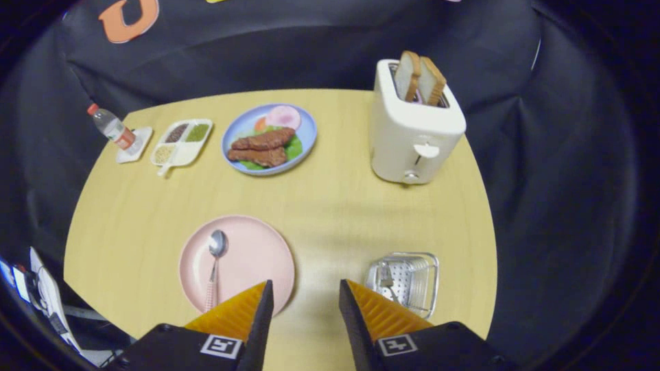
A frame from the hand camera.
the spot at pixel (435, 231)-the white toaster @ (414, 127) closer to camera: the white toaster @ (414, 127)
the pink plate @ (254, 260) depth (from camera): 0.322 metres
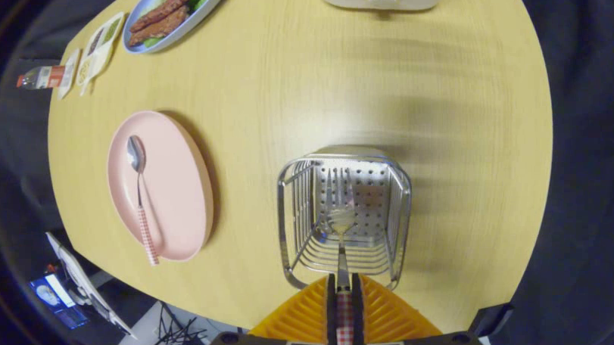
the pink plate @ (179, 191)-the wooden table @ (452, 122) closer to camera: the wooden table
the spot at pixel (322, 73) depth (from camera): 0.229 metres
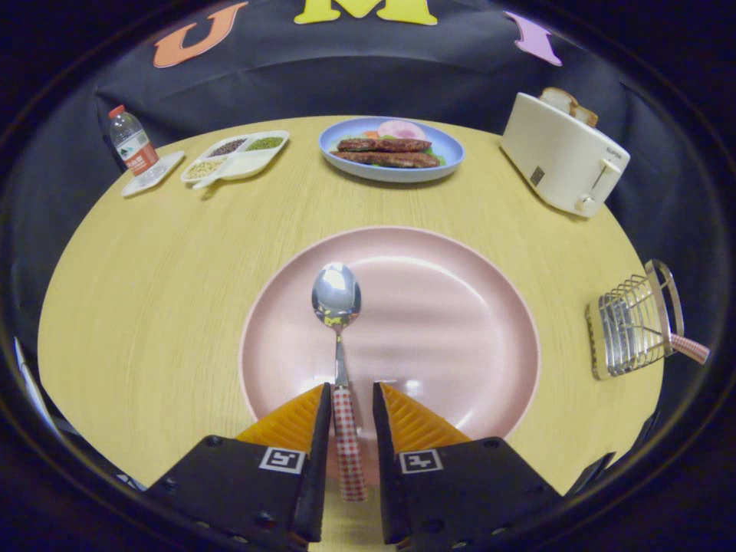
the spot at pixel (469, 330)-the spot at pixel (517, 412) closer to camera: the spot at pixel (517, 412)
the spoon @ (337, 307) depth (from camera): 0.167 metres
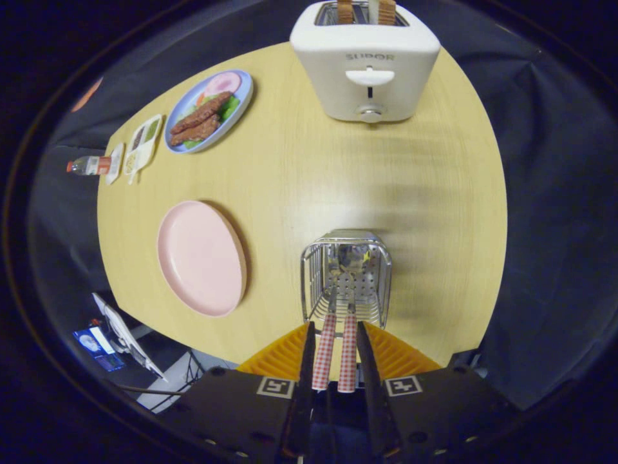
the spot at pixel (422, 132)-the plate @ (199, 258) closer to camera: the spot at pixel (422, 132)
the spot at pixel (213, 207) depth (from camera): 0.305 metres
